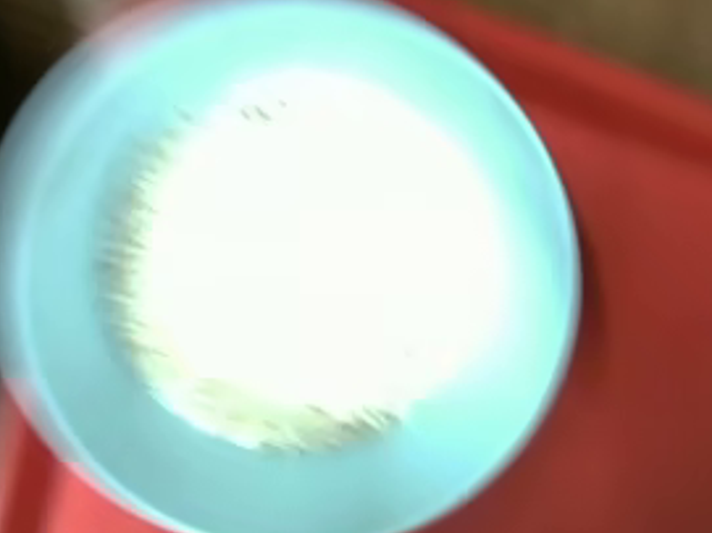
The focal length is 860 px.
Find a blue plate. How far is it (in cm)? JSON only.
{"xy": [337, 500], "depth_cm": 21.7}
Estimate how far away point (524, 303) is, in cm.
20.7
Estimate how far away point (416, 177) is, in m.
0.214
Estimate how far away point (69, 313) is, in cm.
19.4
